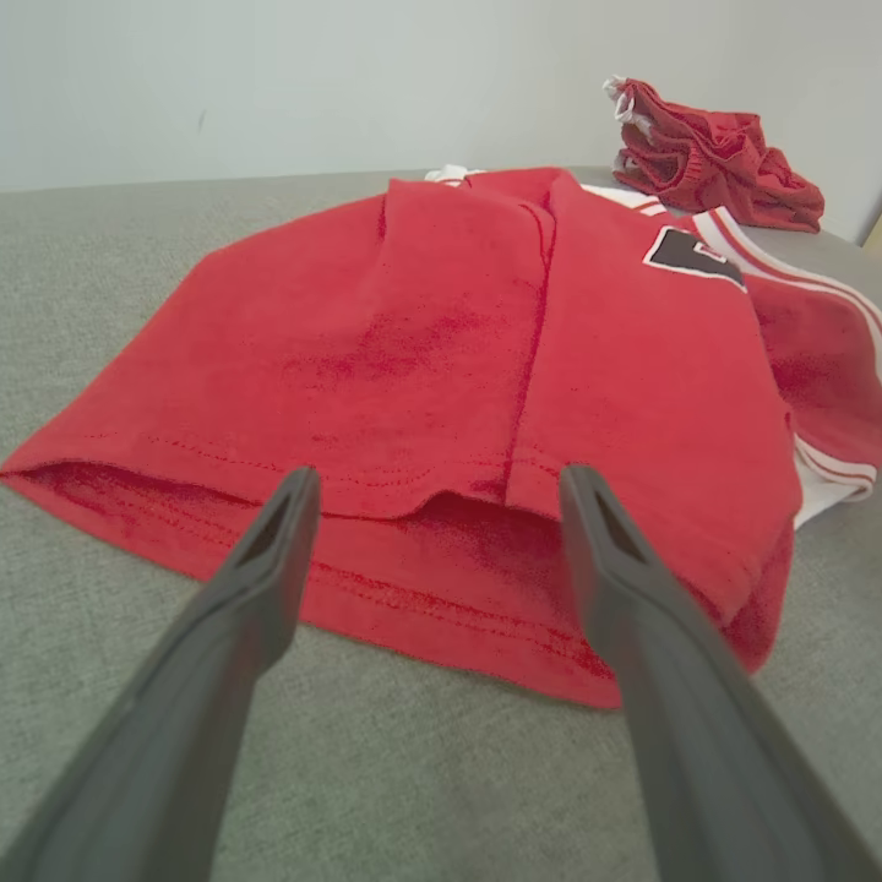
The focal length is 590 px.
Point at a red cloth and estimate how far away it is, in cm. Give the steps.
Pixel: (697, 161)
Edge pixels: (621, 133), (819, 192)
Size in pixels = √((819 - 621)² + (192 - 133)²) = 207 px
Real size ≈ 16.3 cm
Depth = focal length · real size / size in pixels = 590 · 16.3 / 207 = 46.5 cm
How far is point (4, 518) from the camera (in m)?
0.16
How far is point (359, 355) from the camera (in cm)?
21.1
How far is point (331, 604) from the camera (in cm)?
16.2
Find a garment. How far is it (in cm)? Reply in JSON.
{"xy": [485, 328], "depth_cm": 21.3}
